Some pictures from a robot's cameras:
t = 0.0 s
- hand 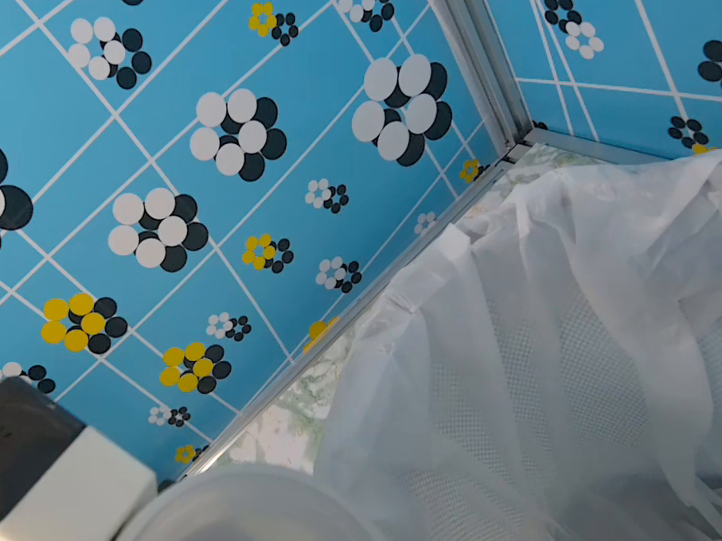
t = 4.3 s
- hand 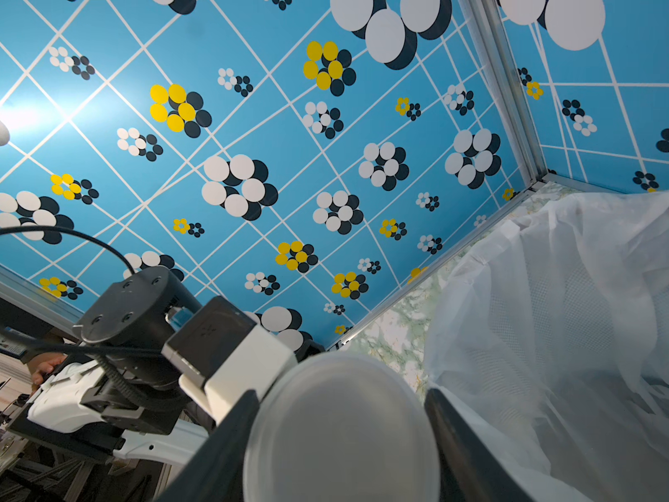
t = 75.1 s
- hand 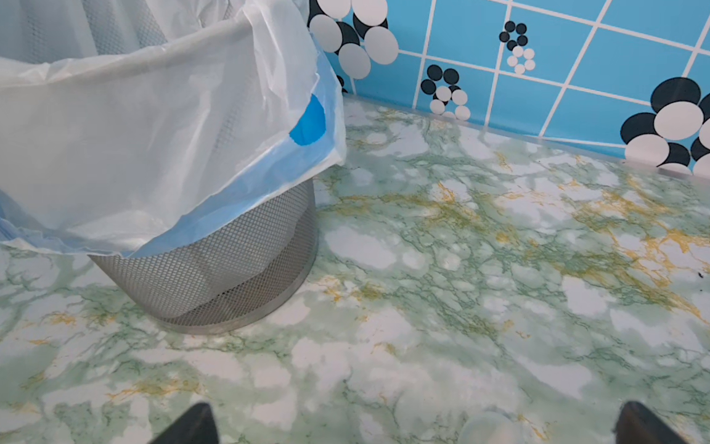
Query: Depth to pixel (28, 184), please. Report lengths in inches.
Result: 9.5 in
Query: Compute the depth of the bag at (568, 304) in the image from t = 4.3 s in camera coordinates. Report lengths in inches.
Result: 11.6 in
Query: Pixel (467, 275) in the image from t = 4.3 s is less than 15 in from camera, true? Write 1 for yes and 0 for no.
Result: 1
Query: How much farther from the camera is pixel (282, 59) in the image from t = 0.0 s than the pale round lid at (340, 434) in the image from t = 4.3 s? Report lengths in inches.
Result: 20.2 in
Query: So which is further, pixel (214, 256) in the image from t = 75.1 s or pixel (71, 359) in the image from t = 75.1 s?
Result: Pixel (71, 359) in the image from t = 75.1 s
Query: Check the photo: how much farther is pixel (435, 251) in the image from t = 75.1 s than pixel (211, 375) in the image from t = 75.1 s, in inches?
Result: 2.8 in
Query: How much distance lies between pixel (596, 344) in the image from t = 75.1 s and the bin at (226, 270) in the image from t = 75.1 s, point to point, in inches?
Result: 13.8 in
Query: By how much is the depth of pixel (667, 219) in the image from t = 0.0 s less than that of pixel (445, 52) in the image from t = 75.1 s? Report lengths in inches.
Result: 11.7 in
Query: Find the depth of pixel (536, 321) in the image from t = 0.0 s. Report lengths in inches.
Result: 12.8 in
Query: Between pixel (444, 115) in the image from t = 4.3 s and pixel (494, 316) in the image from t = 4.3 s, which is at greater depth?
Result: Pixel (444, 115) in the image from t = 4.3 s
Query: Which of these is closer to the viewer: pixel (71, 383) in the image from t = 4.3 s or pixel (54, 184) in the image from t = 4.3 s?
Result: Pixel (71, 383) in the image from t = 4.3 s
